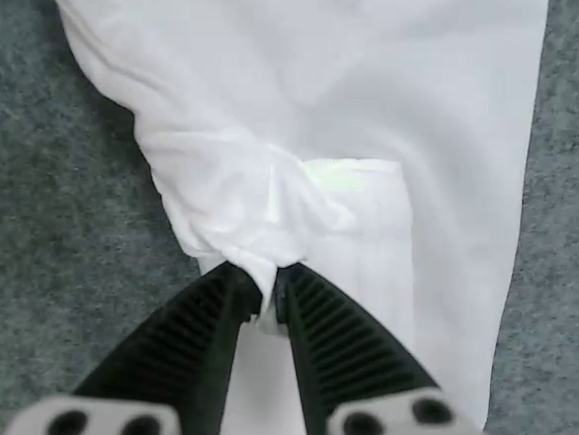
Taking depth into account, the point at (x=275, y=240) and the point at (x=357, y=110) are 5 cm apart.
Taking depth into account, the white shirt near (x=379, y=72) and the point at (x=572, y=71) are 7 cm apart.
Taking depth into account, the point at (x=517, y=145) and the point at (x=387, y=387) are 10 cm apart.
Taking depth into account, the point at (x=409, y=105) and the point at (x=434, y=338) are 9 cm apart.
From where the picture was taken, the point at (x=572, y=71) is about 14 cm away.
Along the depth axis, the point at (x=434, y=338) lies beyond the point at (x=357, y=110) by 4 cm.
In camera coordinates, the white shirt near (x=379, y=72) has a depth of 13 cm.
